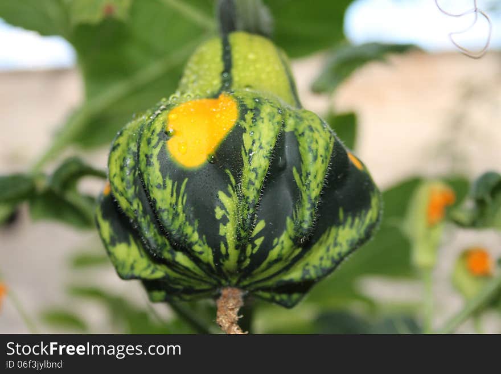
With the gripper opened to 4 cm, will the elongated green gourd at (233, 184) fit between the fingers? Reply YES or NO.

NO

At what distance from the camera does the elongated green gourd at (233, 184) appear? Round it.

Roughly 25 cm from the viewpoint.

